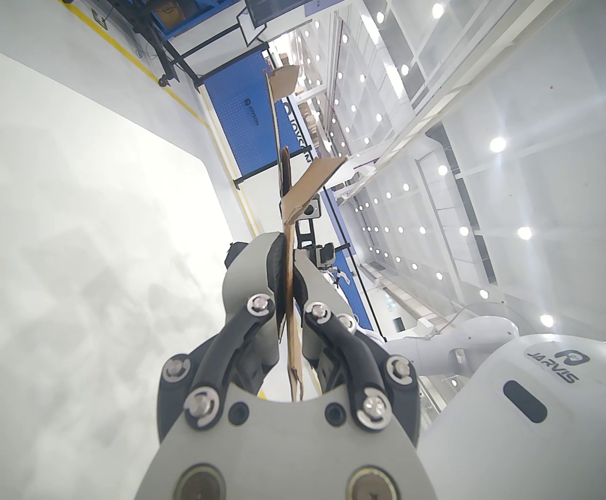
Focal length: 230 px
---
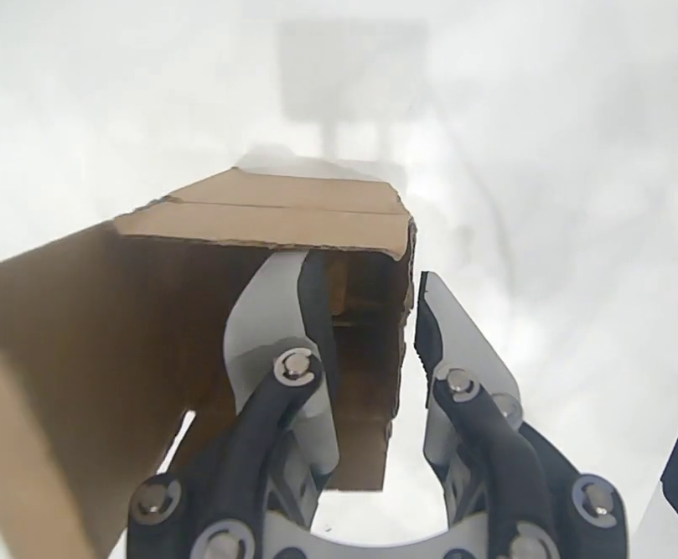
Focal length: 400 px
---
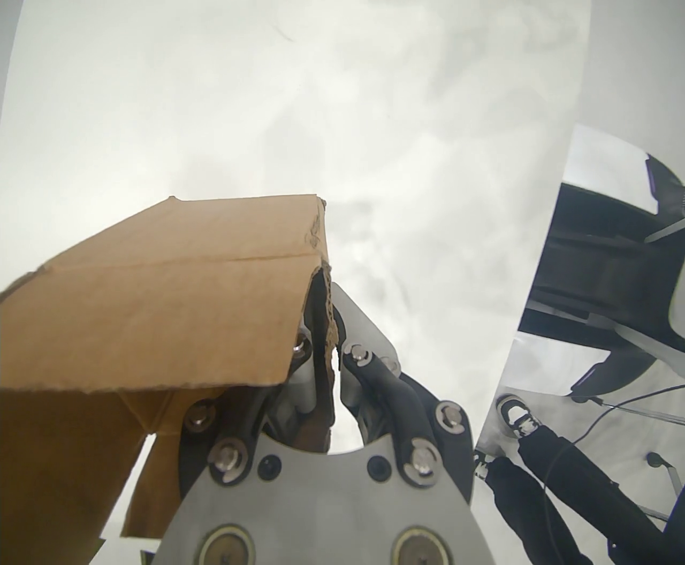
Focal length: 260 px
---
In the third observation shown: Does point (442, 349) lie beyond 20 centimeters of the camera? yes
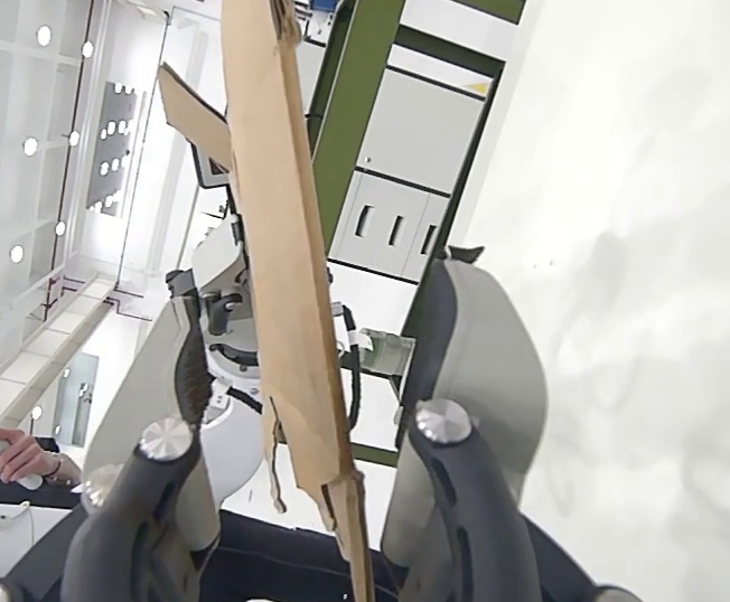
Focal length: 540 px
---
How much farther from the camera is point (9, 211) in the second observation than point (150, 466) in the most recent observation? 12.9 centimeters
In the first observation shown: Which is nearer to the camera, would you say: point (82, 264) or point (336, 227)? point (82, 264)
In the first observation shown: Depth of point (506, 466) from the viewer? roughly 21.4 centimeters
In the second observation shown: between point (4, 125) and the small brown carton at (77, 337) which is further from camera point (4, 125)
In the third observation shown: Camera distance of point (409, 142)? roughly 24.4 centimeters
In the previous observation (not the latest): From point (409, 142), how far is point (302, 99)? roughly 11.0 centimeters
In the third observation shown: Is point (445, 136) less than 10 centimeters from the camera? no
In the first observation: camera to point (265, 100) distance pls roughly 303.6 centimeters
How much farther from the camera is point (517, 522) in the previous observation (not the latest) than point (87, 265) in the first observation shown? 46.2 centimeters
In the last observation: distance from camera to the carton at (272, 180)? roughly 11.9 centimeters
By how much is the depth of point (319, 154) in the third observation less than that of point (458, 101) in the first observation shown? 298.2 centimeters
